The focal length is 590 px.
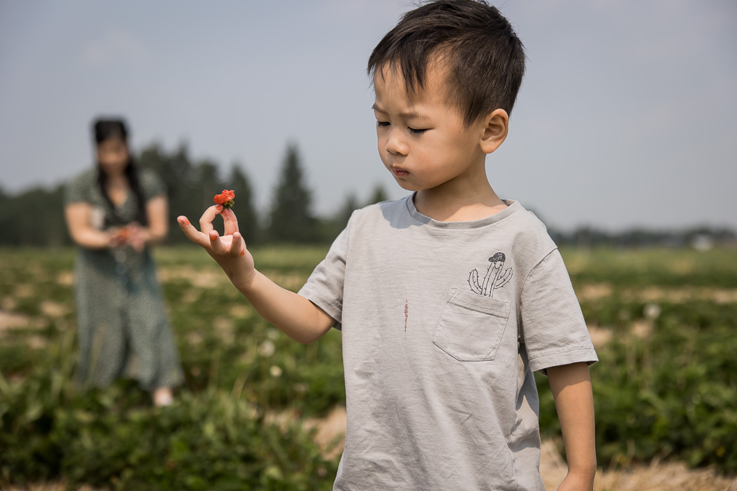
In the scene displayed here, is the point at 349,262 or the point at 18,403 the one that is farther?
the point at 18,403

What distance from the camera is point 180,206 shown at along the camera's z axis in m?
45.0

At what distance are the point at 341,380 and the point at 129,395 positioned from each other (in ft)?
4.65

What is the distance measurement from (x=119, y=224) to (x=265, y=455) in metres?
2.20

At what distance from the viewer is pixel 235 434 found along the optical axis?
2994mm

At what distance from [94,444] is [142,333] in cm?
125

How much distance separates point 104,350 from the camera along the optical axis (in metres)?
4.17

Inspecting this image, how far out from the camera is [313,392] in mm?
4000

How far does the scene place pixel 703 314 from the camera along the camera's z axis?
6.89m

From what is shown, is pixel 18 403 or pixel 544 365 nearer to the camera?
pixel 544 365

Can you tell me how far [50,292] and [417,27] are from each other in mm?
11380

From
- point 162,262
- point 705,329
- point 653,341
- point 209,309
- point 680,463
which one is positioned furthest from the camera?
point 162,262

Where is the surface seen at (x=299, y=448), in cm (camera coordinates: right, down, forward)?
(-35, 102, 296)

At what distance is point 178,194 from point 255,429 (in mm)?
44989

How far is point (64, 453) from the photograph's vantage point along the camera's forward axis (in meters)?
3.05

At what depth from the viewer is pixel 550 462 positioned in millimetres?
3191

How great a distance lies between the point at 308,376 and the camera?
4.18 metres

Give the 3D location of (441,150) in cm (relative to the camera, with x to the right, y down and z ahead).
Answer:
(16, -20, 126)

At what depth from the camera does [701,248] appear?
2791cm

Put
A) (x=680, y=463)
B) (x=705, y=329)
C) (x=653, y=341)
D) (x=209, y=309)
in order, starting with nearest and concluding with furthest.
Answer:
(x=680, y=463), (x=653, y=341), (x=705, y=329), (x=209, y=309)

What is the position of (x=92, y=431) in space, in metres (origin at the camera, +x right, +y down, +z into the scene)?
(-1.50, 1.01, 3.18)

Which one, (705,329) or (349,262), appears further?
(705,329)

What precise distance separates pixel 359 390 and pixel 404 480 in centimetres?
22
